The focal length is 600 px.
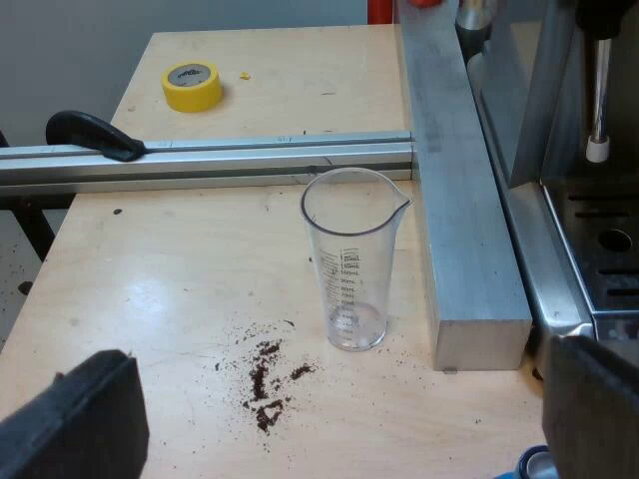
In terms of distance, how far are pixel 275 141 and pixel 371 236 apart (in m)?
0.232

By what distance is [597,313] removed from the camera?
330 millimetres

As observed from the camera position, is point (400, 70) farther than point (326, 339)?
Yes

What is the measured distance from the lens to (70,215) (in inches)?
19.96

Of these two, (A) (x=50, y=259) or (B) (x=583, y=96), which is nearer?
(B) (x=583, y=96)

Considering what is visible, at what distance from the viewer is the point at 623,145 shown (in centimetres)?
38.8

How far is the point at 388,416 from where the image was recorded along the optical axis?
0.360 m

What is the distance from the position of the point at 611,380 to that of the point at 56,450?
0.275ft

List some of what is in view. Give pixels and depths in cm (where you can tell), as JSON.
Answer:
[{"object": "aluminium bar", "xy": [469, 200], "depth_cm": 41.4}, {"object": "measuring glass", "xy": [349, 264]}, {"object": "yellow tape roll", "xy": [193, 85], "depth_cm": 58.9}, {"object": "cross rail", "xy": [249, 160], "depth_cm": 49.8}]

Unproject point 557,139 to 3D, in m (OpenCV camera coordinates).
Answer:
(0.147, -0.074, 0.389)

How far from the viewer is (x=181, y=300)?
1.422 feet

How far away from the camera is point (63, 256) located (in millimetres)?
473

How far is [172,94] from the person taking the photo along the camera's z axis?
0.593 meters

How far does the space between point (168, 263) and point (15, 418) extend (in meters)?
0.375

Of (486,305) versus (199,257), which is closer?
(486,305)

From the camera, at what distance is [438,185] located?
1.401 feet

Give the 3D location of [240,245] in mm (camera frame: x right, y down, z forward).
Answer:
(-68, -7, 468)

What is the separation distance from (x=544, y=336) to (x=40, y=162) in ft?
1.376
